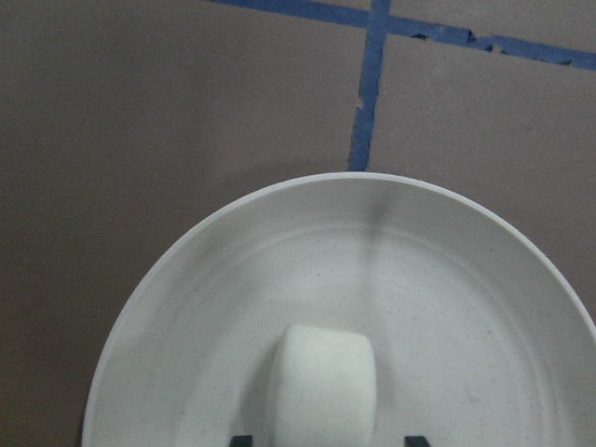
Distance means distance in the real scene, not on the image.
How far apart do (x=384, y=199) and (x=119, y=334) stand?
0.378 feet

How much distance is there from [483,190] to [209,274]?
132 mm

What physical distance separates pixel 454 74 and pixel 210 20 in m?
0.122

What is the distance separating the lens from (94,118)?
0.655 ft

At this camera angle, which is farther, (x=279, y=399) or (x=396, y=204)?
(x=396, y=204)

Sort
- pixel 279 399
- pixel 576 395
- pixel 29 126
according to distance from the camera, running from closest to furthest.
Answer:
pixel 279 399
pixel 576 395
pixel 29 126

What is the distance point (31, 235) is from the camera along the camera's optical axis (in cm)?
19.0

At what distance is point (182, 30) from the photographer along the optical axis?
0.687 feet

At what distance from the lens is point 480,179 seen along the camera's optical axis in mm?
205

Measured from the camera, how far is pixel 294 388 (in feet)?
0.461

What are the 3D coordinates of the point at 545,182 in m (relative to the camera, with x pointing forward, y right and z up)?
(0.207, 0.118, 0.021)

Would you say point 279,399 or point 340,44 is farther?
point 340,44

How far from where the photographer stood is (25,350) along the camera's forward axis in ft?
0.597

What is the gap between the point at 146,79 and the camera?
0.204m

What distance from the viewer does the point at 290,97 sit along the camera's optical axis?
0.207 metres

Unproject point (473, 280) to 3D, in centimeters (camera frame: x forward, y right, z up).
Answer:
(18.8, 7.6, -2.4)

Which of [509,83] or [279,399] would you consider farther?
[509,83]

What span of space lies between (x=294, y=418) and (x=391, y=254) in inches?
3.31

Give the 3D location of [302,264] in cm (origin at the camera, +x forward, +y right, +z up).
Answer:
(18.8, 0.2, -1.7)

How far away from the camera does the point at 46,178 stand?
0.194 meters

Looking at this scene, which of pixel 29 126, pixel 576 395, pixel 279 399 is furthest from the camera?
pixel 29 126

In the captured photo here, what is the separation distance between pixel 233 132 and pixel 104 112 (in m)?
0.060

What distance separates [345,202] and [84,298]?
0.391ft
